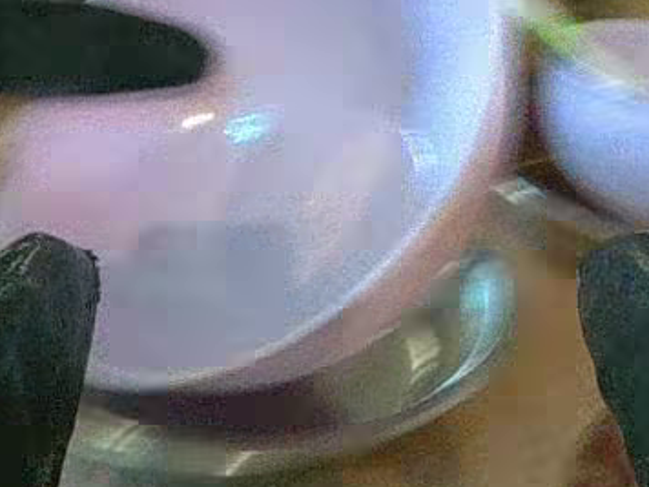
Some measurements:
Report the depth value at pixel (31, 409). Tell me briefly. Answer: About 7.4 centimetres.
Compared with pixel (576, 97), is pixel (336, 305) farther from the camera? Answer: no
Is it the case that pixel (309, 362) is closer to the camera than pixel (123, 42)? Answer: yes
From pixel (166, 31), how far is pixel (31, 409)? Tell me briefly. Answer: 16.3 centimetres
Judging from the image, how far is pixel (336, 305) from pixel (473, 128)? Tell me briefly. Answer: About 4.5 centimetres, straight-line.
Distance of pixel (166, 31) from the lens? Answer in a sentence. Answer: The depth is 21.5 centimetres.
